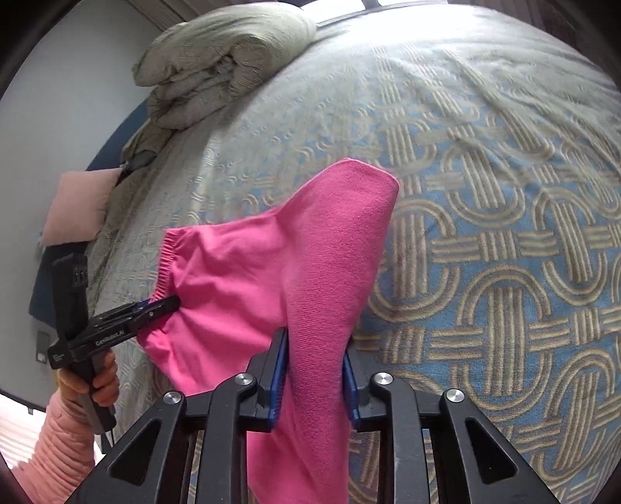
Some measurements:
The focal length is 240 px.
Q: Distance of the surface at (494, 327) from the lens, in cm? Use a full sentence.
A: From the look of it, the surface at (494, 327) is 10.8 cm from the camera.
Q: Estimate depth: the surface at (248, 342). (in cm) Use a full sentence.
A: The surface at (248, 342) lies at roughly 17.1 cm from the camera.
Q: Camera-to-surface at (201, 257) range, in cm? Use a full sentence.
A: The depth at the surface at (201, 257) is 22.8 cm.
Q: Can you tell how far the surface at (166, 201) is from the camera, in cm? Use a full sentence.
A: The camera sees the surface at (166, 201) at a depth of 48.4 cm.
